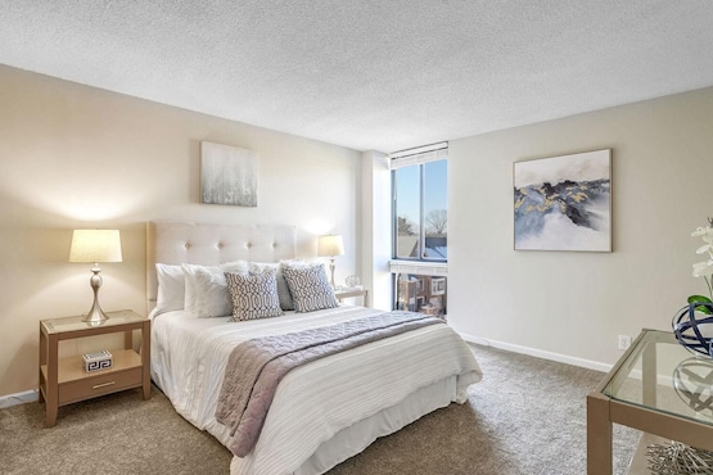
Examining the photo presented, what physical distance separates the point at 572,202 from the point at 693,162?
871mm

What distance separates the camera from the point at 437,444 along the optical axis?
217 centimetres

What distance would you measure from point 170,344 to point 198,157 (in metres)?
1.78

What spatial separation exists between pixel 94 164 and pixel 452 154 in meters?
3.69

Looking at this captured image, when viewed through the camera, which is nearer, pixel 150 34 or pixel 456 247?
pixel 150 34

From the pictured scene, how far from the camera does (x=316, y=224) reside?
4.49 metres

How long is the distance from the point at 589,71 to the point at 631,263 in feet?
5.72

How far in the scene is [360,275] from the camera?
5070 mm

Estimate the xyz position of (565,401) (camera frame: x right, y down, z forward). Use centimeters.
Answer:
(156, 123, 281)

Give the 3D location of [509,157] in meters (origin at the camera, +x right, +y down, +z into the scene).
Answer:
(1.64, -0.87, 4.02)

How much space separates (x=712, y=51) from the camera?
8.01ft

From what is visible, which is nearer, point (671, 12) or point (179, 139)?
point (671, 12)

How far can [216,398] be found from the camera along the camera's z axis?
212 centimetres

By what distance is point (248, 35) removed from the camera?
6.94ft

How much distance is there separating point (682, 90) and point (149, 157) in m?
4.48

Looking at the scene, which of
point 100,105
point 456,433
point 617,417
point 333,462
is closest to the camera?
point 617,417

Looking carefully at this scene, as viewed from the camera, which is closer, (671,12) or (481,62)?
(671,12)

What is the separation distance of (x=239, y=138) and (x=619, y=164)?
362cm

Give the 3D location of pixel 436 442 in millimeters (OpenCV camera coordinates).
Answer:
(470, 1228, 2199)

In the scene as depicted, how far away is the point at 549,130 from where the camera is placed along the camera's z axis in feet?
12.4

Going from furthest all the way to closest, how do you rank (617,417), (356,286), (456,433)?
1. (356,286)
2. (456,433)
3. (617,417)

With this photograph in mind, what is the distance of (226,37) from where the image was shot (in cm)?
214

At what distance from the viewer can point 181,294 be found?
2.98 meters
